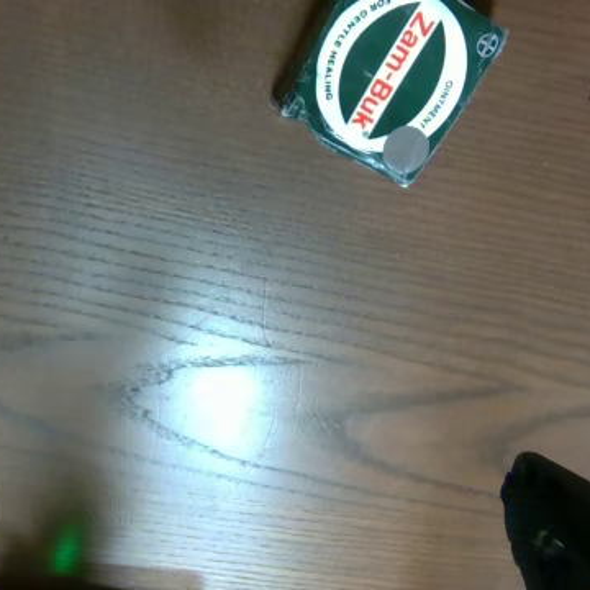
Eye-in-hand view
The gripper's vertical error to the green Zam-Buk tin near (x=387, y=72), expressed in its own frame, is 61 mm up.
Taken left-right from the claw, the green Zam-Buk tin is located 52 mm to the right.
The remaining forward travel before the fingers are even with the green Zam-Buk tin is 135 mm.
